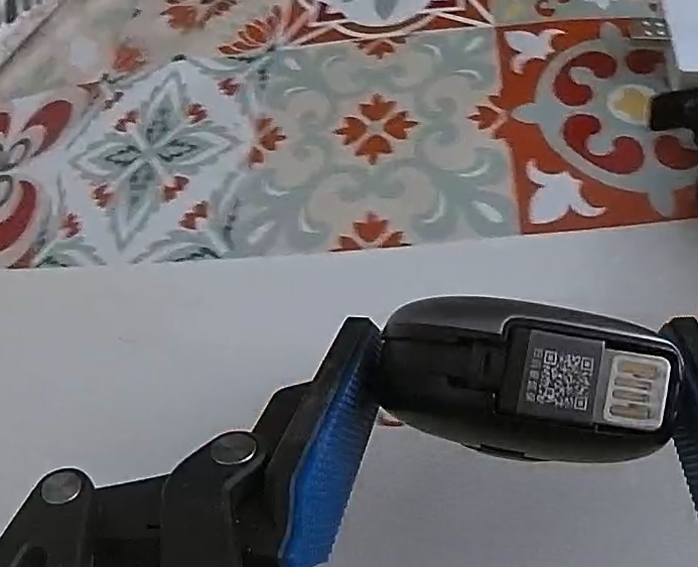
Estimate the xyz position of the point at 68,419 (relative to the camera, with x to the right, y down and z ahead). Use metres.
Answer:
(-0.096, 0.047, 0.190)

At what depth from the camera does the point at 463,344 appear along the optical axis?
0.309 feet

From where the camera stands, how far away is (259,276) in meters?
0.197

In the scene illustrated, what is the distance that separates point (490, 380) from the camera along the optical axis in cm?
9.0

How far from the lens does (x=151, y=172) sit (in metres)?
0.232

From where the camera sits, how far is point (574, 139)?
192mm

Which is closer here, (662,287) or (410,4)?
(662,287)

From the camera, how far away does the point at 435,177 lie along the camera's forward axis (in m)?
0.199

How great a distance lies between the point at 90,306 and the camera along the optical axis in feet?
0.684

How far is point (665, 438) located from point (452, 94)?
161mm

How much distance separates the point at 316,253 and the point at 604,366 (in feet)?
0.400

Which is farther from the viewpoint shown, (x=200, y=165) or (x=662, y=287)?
(x=200, y=165)

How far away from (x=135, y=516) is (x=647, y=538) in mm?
118

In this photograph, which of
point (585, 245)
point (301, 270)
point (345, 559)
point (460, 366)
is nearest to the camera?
point (460, 366)

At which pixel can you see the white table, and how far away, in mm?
(23,398), 198 mm

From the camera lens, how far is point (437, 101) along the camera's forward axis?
0.215 m

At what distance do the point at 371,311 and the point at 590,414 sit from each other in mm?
102

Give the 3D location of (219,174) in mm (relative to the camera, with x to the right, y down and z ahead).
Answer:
(-49, -38, 222)
